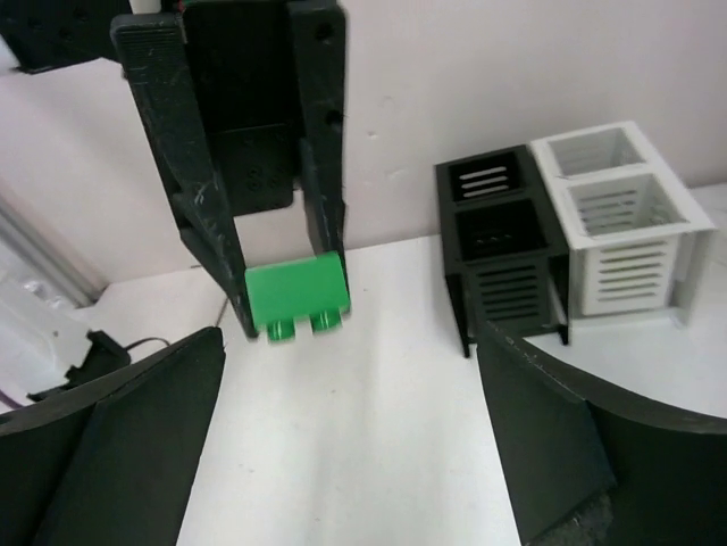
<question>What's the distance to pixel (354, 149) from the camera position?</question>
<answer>570 millimeters</answer>
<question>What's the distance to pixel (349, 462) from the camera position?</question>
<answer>437 millimeters</answer>
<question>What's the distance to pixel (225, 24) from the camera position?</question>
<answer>166 millimeters</answer>
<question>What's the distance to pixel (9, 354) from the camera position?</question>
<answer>395 millimeters</answer>
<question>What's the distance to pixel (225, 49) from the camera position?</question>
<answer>172 millimeters</answer>
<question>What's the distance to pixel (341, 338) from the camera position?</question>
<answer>557 millimeters</answer>
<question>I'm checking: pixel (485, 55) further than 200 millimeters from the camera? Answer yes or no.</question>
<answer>yes</answer>
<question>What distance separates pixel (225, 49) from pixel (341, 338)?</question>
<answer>420 millimeters</answer>
